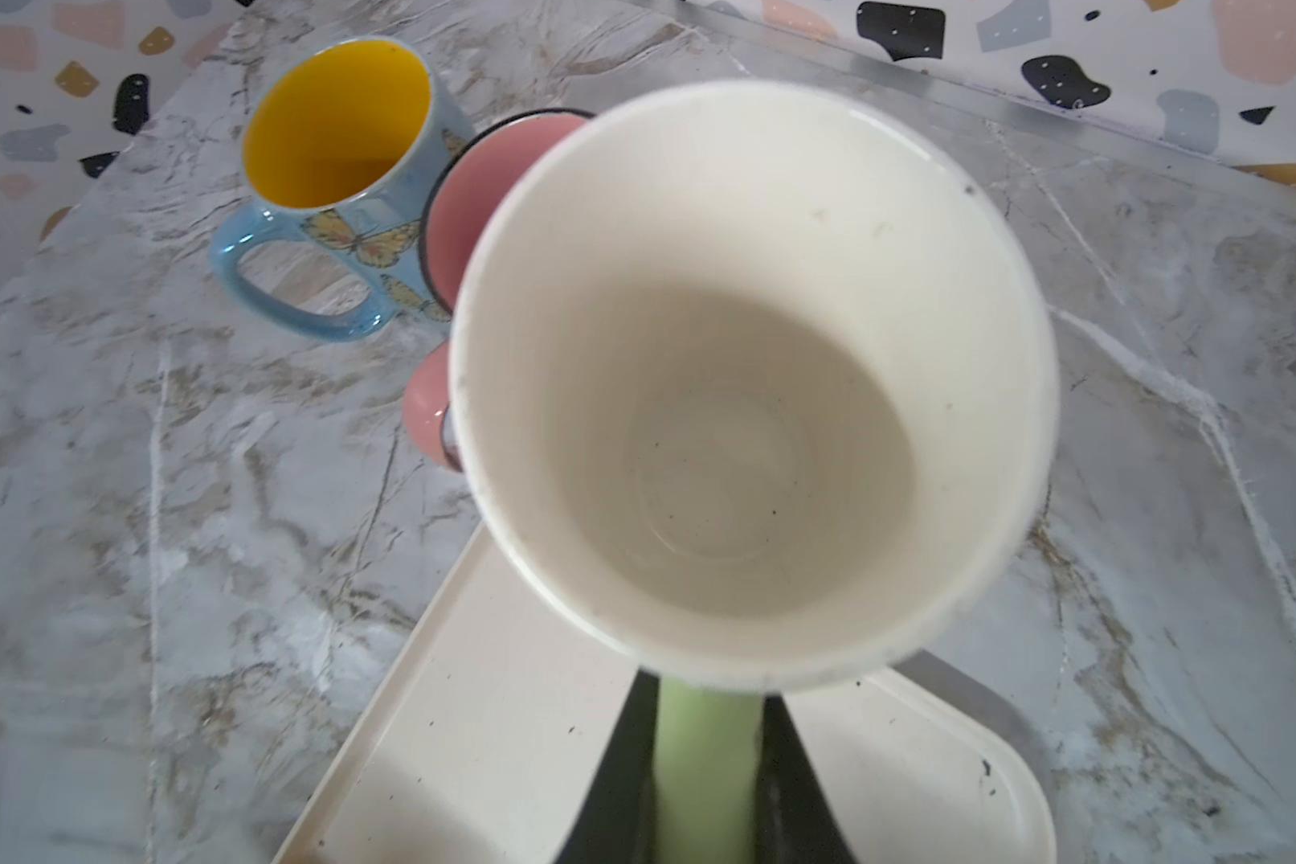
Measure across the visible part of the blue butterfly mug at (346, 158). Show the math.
Real size: about 13.8 cm
Edge pixels: (322, 339), (362, 39)
Apparent size = sqrt((362 - 322)^2 + (339 - 39)^2) = 303 px
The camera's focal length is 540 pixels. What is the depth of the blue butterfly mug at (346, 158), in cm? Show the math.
Distance = focal length * real size / apparent size = 540 * 13.8 / 303 = 24.6 cm
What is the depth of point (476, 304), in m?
0.074
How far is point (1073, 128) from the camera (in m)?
0.322
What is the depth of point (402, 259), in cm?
24.0
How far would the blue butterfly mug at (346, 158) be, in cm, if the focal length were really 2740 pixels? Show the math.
Distance = focal length * real size / apparent size = 2740 * 13.8 / 303 = 124.8 cm
